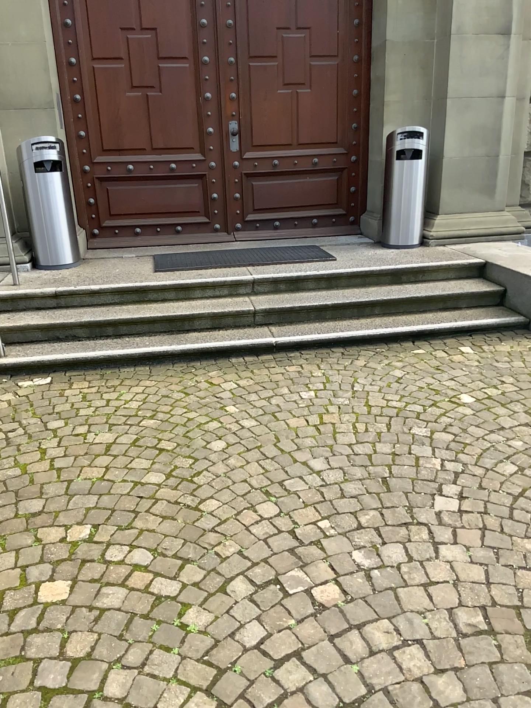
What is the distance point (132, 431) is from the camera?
9.84ft

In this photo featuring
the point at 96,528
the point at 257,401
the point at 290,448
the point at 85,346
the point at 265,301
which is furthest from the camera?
the point at 265,301

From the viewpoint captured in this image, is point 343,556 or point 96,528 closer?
point 343,556

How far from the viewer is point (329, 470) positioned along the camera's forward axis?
8.61 ft

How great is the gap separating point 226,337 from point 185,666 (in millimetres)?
2582

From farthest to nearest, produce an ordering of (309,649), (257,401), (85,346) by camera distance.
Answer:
1. (85,346)
2. (257,401)
3. (309,649)

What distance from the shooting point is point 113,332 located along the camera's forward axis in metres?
4.09

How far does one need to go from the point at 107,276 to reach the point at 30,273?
61 cm

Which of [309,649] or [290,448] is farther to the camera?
[290,448]

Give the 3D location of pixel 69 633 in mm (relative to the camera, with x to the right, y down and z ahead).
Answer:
(-593, 872, 1795)

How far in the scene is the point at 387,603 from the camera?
1.88 meters

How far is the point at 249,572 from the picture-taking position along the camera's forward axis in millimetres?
2029

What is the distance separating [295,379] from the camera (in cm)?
359

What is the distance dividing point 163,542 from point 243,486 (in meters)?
0.45

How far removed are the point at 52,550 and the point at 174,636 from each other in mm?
644

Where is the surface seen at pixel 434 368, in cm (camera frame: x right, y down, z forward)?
(106, 13, 367)

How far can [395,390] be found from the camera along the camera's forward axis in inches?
133

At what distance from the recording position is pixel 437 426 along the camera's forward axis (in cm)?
296

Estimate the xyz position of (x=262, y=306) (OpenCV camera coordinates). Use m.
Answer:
(-0.01, -0.29, 4.34)

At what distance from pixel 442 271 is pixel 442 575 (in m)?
3.10

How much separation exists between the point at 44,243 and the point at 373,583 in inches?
154

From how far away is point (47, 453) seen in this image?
2809 mm

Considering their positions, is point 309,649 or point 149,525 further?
point 149,525
